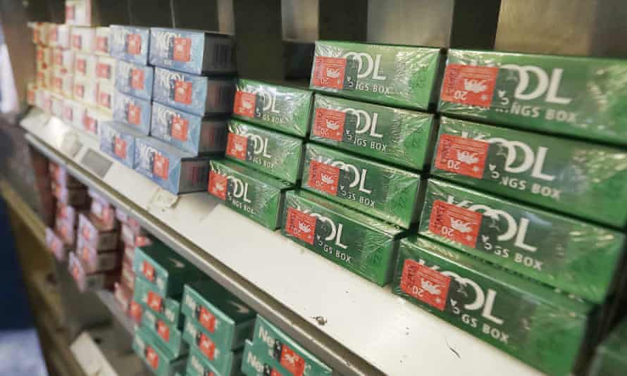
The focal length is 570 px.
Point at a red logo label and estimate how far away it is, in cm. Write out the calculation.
Position in the image: (469, 84)
Opposite edges: (442, 85), (495, 84)
Size in pixels = √((495 − 442)² + (85 − 84)²) = 53 px
True size ≈ 1.8 cm
Distance = focal length × true size / size in pixels = 570 × 1.8 / 53 = 19.4 cm
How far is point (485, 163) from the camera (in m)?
0.196
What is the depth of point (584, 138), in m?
0.177
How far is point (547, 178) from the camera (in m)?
0.183
